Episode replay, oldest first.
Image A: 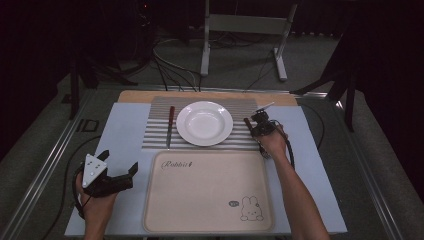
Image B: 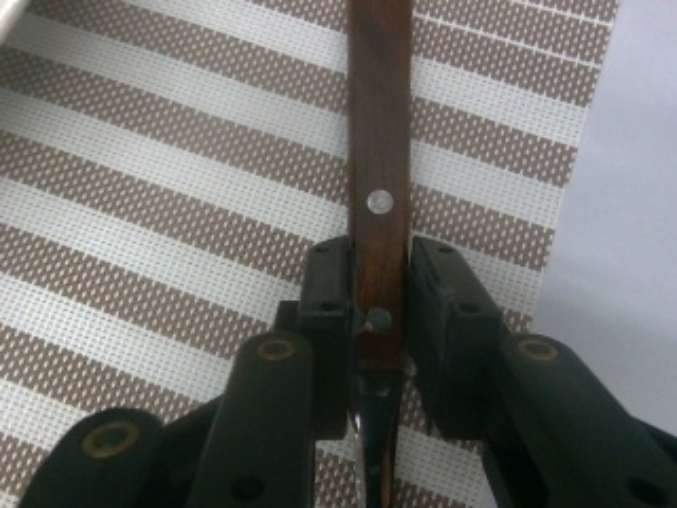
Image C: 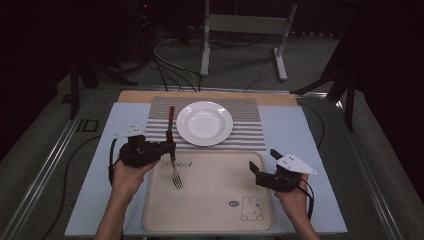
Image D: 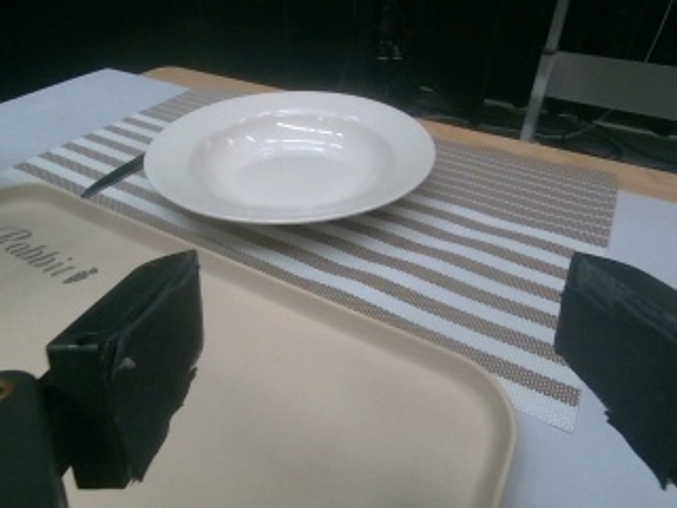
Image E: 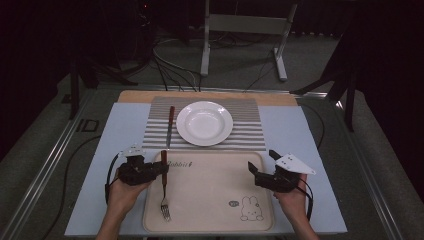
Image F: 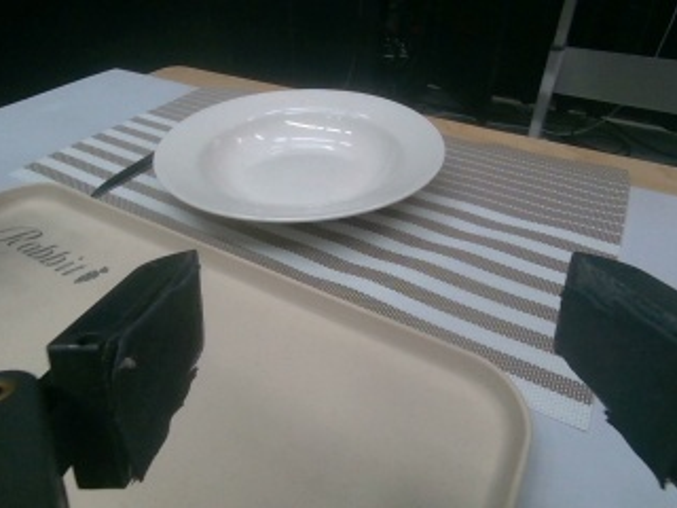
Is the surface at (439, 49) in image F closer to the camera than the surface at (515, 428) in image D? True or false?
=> False.
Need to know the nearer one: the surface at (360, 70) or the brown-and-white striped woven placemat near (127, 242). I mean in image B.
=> surface at (360, 70)
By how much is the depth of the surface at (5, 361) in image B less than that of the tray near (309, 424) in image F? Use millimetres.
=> 92
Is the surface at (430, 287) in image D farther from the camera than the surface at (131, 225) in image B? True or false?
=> True.
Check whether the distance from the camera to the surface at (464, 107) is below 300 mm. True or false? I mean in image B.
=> True.
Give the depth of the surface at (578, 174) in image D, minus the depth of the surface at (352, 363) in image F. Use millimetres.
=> 168
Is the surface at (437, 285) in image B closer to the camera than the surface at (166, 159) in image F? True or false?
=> True.
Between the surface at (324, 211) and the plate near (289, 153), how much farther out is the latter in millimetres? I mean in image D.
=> 107
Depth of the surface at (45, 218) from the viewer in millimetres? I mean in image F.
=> 324
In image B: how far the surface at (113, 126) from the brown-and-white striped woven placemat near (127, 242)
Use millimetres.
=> 32
